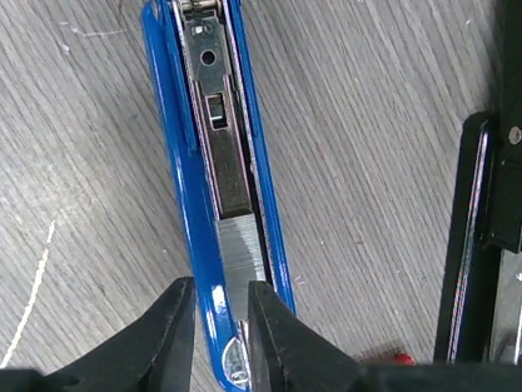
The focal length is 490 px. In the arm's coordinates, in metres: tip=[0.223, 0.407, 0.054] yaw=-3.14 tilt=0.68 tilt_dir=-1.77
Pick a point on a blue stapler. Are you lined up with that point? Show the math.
Blue stapler: pixel (193, 30)
Spot straight below the gripper: (213, 273)
Error right in the picture ≈ -0.007 m
Error up in the picture ≈ 0.075 m
Picture right, in the arm's axes = (cos(yaw), sin(yaw)) = (cos(-3.14), sin(-3.14)) = (-1.000, -0.002)
Picture up, in the arm's axes = (-sin(yaw), cos(yaw)) = (0.002, -1.000)
Move = error right × picture right + error up × picture up = -0.007 × (-1.000, -0.002) + 0.075 × (0.002, -1.000) = (0.007, -0.075) m
New position = tip + move = (0.223, 0.407) + (0.007, -0.075) = (0.230, 0.332) m
Distance to move = √(0.007² + (-0.075)²) = 0.075 m
Lined up (within 0.02 m)? 0.075 ≥ 0.02, so no
